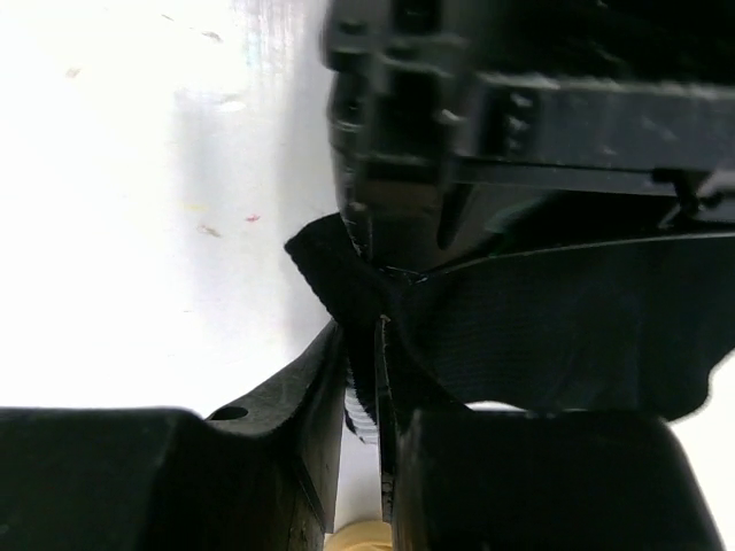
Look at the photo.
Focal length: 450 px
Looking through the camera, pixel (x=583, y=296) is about 0.168 m away.
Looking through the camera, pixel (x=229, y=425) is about 0.066 m away.
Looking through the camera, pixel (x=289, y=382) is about 0.091 m away.
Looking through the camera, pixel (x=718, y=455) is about 0.212 m away.
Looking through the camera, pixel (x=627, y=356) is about 0.180 m away.
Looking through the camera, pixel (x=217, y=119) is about 0.138 m away.
